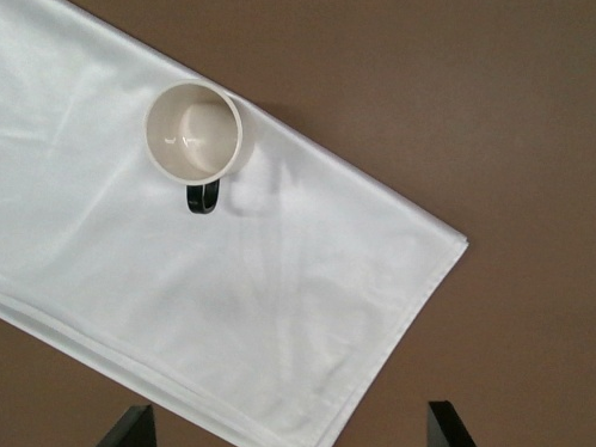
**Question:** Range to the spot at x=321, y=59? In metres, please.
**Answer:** 0.497

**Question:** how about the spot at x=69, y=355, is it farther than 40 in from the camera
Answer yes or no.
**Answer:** No

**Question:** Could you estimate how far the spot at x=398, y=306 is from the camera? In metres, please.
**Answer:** 0.519

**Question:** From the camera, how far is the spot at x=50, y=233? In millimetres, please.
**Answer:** 547

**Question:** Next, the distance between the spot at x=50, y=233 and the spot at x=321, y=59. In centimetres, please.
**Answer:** 36.6

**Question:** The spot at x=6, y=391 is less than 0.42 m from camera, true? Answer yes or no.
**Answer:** No

